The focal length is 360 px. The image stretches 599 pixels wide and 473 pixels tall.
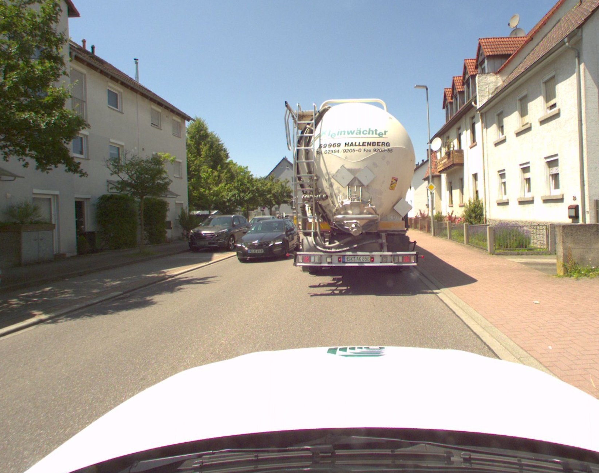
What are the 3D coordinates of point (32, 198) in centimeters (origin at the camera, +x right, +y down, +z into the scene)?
(-858, -129, 1304)

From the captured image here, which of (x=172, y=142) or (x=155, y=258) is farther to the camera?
(x=172, y=142)

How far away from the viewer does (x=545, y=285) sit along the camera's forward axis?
6.03 m

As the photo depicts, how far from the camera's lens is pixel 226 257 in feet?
48.0

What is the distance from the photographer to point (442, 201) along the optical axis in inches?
1097

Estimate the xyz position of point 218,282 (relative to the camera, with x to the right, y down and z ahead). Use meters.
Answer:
(-1.86, 1.06, 9.03)

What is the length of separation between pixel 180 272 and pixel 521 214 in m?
13.6

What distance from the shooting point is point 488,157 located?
17.5 metres

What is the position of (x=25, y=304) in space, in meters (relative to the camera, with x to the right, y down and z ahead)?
(-5.05, 1.23, 7.66)

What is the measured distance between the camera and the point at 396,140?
6.54m

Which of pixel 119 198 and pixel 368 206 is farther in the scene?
pixel 119 198

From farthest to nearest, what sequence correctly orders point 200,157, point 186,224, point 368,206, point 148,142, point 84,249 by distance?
point 200,157
point 186,224
point 148,142
point 84,249
point 368,206

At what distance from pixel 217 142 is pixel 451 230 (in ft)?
122

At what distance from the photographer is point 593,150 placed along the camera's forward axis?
9494mm

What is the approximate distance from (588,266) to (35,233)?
618 inches

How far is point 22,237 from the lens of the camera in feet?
41.1

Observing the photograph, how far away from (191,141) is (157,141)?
23450mm

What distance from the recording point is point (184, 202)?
25.7 metres

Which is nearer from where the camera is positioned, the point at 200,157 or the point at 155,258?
the point at 155,258

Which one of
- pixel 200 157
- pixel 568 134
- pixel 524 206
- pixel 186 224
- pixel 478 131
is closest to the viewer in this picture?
pixel 568 134

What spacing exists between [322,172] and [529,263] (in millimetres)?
6162

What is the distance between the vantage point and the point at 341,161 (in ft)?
21.5

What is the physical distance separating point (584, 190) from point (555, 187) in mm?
2318
